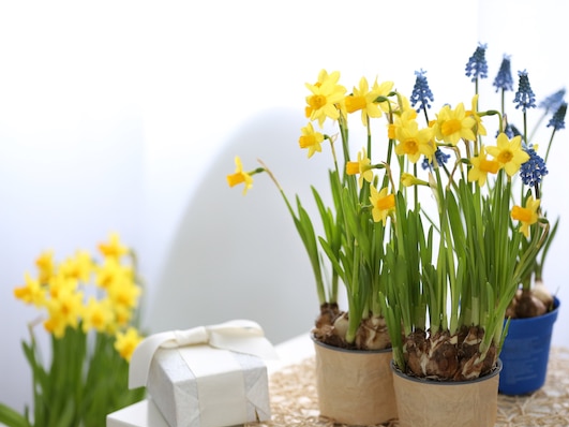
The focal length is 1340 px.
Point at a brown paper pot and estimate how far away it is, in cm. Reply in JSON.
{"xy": [446, 414], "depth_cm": 124.0}
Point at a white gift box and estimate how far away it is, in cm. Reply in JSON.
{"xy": [206, 376], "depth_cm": 131.0}
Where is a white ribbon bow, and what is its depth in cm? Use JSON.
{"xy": [201, 336], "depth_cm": 139.7}
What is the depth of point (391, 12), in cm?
169.2
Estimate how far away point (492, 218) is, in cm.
124.9
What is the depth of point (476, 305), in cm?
124.7
